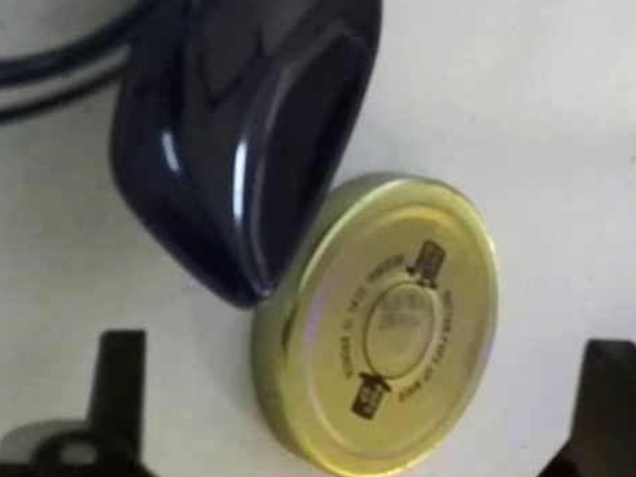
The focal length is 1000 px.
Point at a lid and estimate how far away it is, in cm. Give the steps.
Location: (376, 318)
Opposite edges: (302, 456), (461, 195)
Apparent span = sqrt((461 - 302)**2 + (456 - 195)**2) = 306 px
True span ~ 6.5 cm
Distance = focal length * true span / apparent span = 1000 * 6.5 / 306 = 21.2 cm
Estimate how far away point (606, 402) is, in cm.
15.4
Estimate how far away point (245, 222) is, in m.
0.146
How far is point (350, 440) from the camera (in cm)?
20.9
